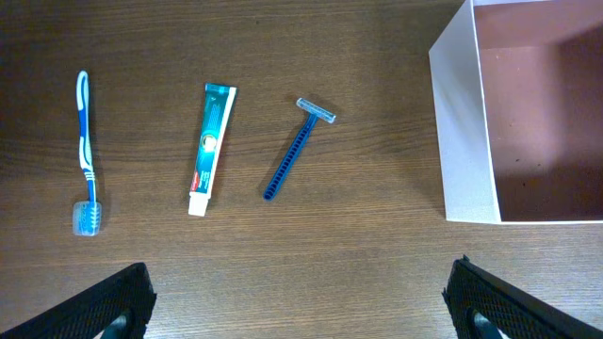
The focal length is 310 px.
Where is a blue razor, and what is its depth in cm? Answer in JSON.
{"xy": [317, 112], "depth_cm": 32.6}
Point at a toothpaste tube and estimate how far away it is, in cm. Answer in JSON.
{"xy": [220, 93], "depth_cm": 34.0}
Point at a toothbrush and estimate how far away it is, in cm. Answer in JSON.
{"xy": [87, 208], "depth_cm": 32.2}
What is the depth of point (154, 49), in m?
0.36
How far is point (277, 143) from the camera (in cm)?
33.7
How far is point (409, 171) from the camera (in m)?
0.33
